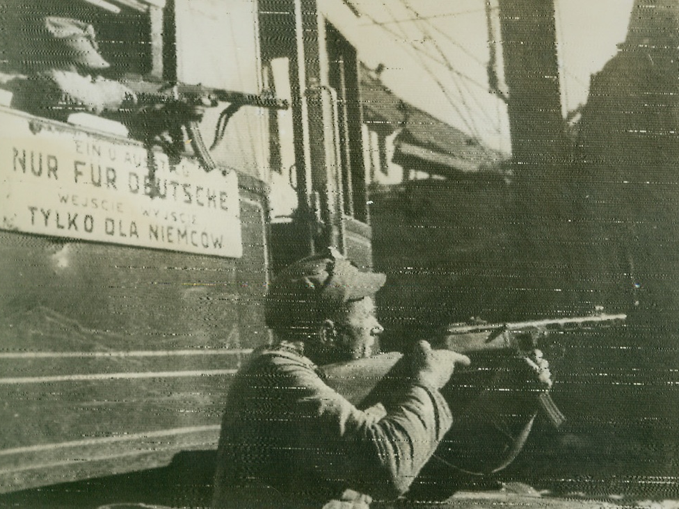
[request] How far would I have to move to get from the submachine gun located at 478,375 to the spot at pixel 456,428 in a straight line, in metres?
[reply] About 0.145 m.
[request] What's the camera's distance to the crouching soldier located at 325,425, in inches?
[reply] About 90.5 in.
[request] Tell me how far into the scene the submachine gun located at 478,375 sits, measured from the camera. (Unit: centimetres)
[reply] About 237.4 cm.
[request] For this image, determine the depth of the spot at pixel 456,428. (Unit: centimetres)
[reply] About 236.5 cm.
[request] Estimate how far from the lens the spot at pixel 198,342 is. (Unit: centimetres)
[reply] About 234.9 cm.
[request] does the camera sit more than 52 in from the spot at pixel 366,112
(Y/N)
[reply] Y.
